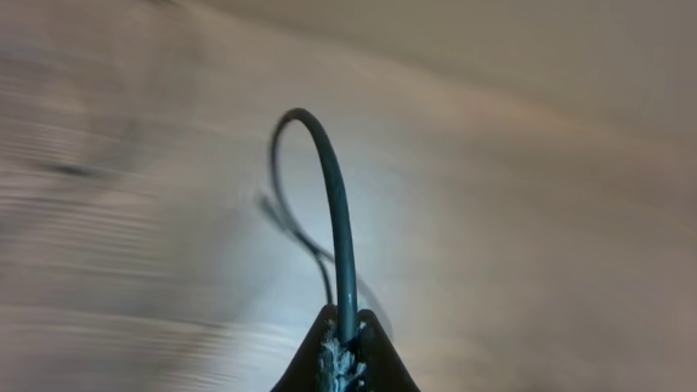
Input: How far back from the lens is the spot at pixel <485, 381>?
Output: Somewhere near 19.3 inches.
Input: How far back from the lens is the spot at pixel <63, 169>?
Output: Somewhere near 16.2 inches.
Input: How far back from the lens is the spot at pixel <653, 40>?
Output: Somewhere near 18.5 inches.
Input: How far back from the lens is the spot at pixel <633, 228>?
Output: Somewhere near 24.1 inches.
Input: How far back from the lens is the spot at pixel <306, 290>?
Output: Somewhere near 17.9 inches.
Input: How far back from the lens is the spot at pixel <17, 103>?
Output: Somewhere near 16.2 inches.
